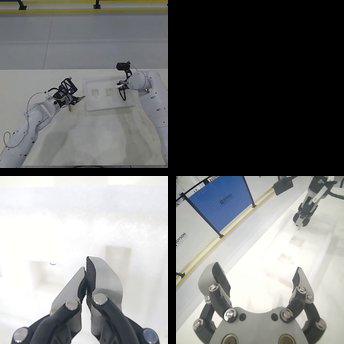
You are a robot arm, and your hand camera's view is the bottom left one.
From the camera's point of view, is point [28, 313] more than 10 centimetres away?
Yes
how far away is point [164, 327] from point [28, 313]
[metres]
0.223 metres
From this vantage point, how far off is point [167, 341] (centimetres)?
20.8 centimetres
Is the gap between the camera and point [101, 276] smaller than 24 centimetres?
Yes
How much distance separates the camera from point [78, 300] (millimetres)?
88 millimetres
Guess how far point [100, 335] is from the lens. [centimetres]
8.6 centimetres
